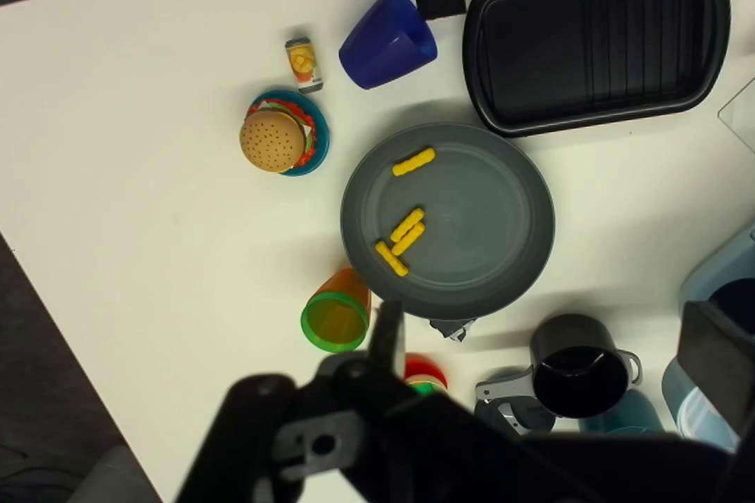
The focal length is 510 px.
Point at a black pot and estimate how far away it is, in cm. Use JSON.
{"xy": [571, 331], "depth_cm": 64.5}
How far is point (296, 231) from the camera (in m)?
0.659
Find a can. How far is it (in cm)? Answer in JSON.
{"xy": [303, 63], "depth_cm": 54.3}
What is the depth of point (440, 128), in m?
0.569
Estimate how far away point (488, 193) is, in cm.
61.3
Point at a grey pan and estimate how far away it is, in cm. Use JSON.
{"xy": [481, 216], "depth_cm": 62.5}
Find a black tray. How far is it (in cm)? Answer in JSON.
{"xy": [599, 62], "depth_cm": 54.4}
